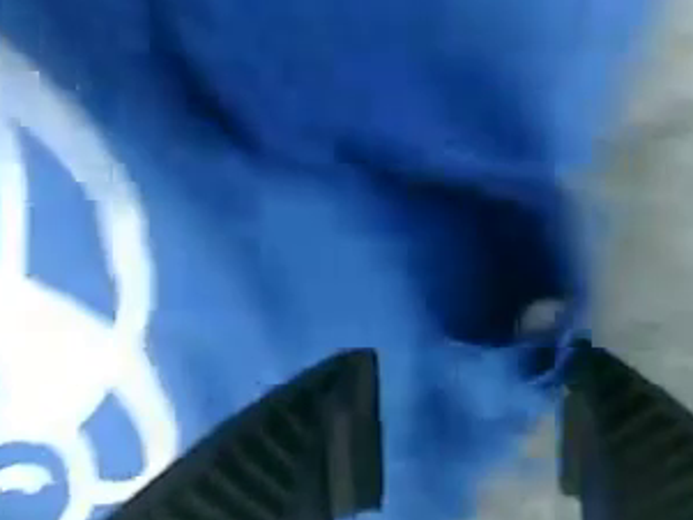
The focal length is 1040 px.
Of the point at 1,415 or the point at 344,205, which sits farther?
the point at 1,415

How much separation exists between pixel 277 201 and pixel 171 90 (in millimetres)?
23

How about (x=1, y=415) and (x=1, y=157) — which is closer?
(x=1, y=157)

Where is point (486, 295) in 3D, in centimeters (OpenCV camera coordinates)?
(2.2, 0.6, 16.1)

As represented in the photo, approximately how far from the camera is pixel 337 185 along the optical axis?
0.517ft

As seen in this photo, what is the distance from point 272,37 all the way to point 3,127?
0.043 m

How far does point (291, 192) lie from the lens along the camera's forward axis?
159 millimetres

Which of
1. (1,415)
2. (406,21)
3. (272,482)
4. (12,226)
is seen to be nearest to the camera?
(272,482)

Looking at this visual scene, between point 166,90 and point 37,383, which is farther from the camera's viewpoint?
point 37,383

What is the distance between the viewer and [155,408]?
7.26 inches

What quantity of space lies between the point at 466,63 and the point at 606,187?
0.114 feet

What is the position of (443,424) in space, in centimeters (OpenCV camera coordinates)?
(1.6, 2.7, 17.2)

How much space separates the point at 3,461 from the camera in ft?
0.640

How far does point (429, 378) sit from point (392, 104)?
0.045m

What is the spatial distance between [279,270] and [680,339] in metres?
0.070

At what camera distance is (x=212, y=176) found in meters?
0.159

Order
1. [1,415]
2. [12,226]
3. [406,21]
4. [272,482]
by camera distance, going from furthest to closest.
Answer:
1. [1,415]
2. [12,226]
3. [406,21]
4. [272,482]

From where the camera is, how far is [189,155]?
6.24 inches

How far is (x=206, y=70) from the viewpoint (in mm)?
152

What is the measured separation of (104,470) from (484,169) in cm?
9.1

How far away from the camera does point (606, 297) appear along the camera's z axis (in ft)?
0.567

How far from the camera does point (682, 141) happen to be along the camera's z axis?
0.160 m

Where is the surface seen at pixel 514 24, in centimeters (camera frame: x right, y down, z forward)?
(2.3, -3.3, 14.2)
